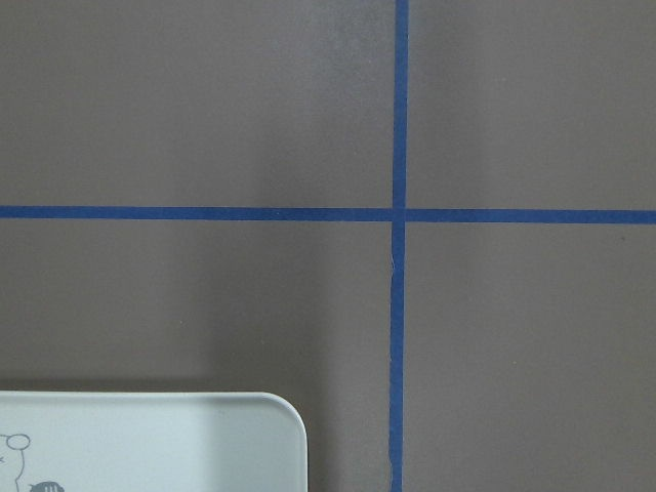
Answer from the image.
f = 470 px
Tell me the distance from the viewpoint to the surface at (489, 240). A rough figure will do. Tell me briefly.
The surface at (489, 240) is at a depth of 14 in.
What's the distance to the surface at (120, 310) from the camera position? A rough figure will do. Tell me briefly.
The surface at (120, 310) lies at roughly 15 in from the camera.
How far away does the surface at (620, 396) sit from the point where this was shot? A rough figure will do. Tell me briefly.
Along the camera's viewing axis, the surface at (620, 396) is 14 in out.
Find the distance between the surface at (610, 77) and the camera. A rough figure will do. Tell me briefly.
The distance from the camera to the surface at (610, 77) is 14 in.
